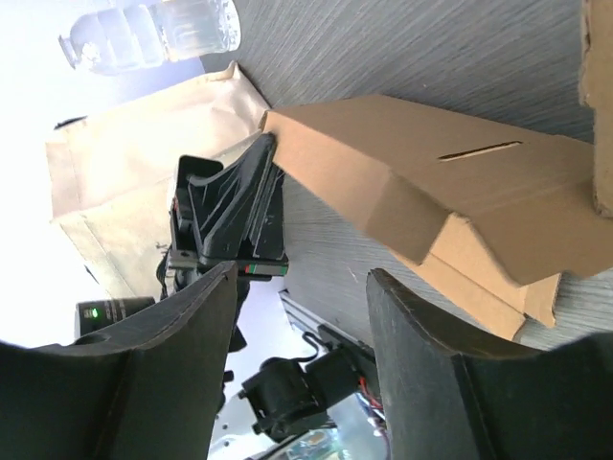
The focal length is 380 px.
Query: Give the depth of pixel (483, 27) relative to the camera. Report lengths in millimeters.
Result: 174
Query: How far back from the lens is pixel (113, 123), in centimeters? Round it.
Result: 44
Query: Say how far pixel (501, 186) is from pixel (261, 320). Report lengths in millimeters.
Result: 722
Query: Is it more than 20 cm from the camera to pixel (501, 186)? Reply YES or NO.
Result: NO
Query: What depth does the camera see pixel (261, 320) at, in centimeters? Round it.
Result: 79
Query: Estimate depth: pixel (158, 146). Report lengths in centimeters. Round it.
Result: 42
